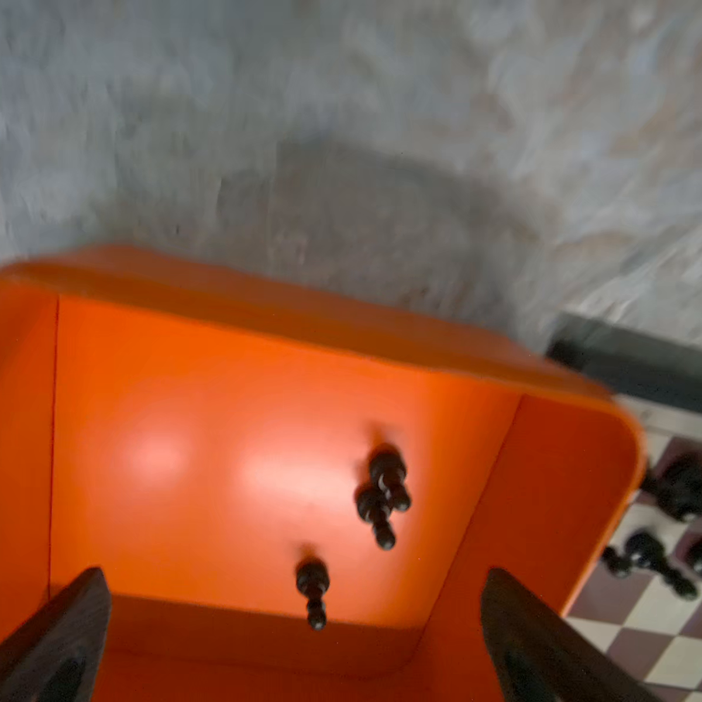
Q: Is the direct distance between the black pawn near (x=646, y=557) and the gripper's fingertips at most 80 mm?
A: no
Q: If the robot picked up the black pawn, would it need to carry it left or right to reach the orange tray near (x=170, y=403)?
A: left
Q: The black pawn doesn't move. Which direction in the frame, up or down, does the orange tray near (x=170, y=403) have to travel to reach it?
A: down
